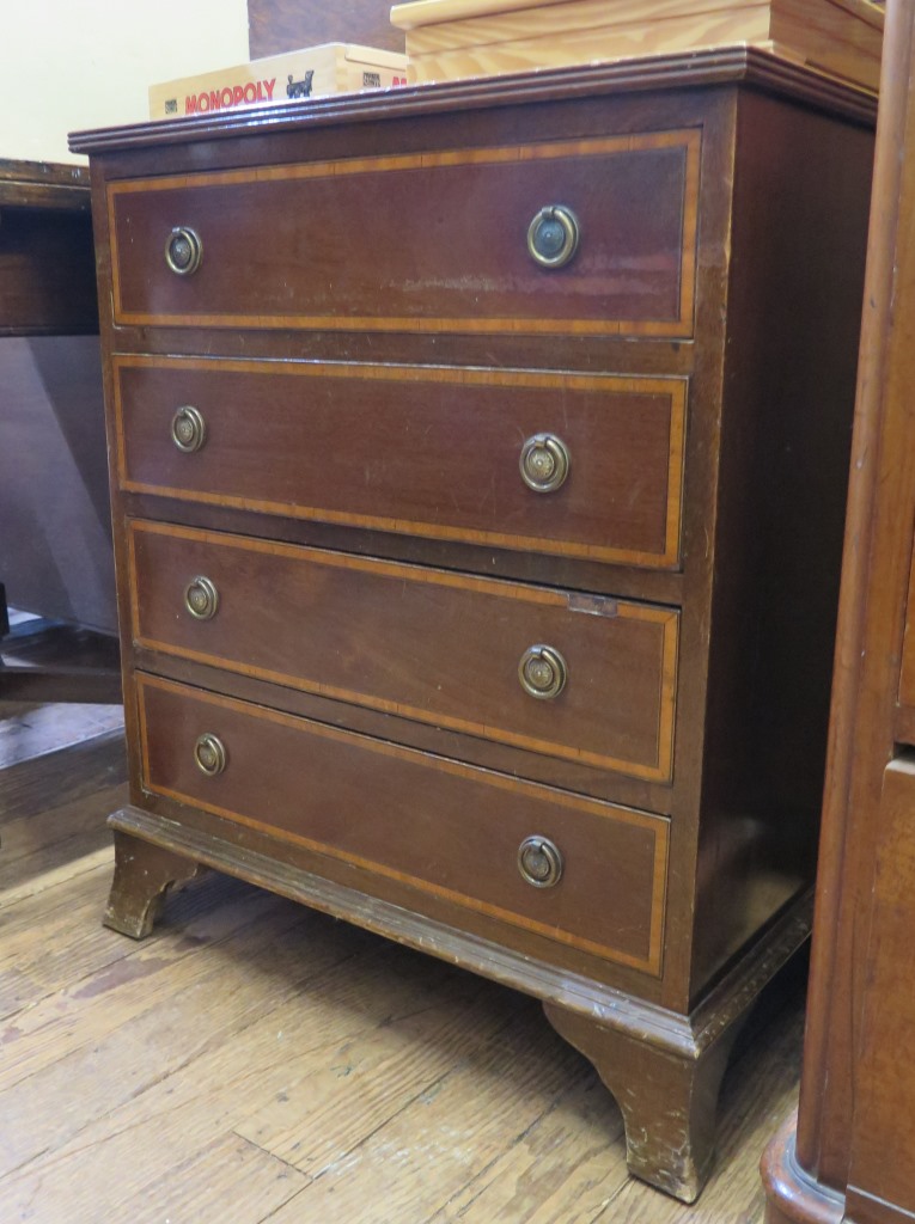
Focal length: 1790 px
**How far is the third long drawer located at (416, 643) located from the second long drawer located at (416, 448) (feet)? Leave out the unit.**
0.5

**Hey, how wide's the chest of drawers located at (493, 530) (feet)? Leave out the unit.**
1.8

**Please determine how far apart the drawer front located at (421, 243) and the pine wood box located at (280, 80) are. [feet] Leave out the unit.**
1.0

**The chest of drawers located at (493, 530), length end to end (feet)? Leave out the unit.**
2.8

